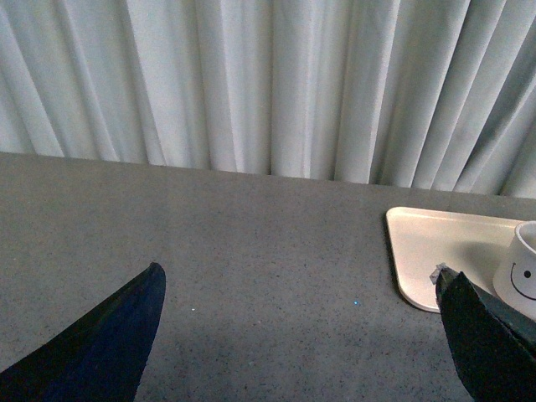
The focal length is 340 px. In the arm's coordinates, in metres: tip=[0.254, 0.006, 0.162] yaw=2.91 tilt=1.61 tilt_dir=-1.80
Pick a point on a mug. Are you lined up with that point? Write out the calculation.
Mug: at (514, 280)
Spot straight below the gripper: below the image
Offset right in the image ~ 0.285 m
Offset up in the image ~ 0.221 m
Image right, in the arm's axes = (cos(yaw), sin(yaw)) = (cos(2.91), sin(2.91)) = (-0.973, 0.230)
Image up, in the arm's axes = (-sin(yaw), cos(yaw)) = (-0.230, -0.973)
Move = offset right * image right + offset up * image up = 0.285 * (-0.973, 0.230) + 0.221 * (-0.230, -0.973) = (-0.328, -0.149) m
New position = tip + move = (0.254, 0.006) + (-0.328, -0.149) = (-0.074, -0.143) m
Length of the move = sqrt((-0.328)**2 + (-0.149)**2) = 0.360 m
Lined up (within 0.02 m)? 0.360 >= 0.02, so no
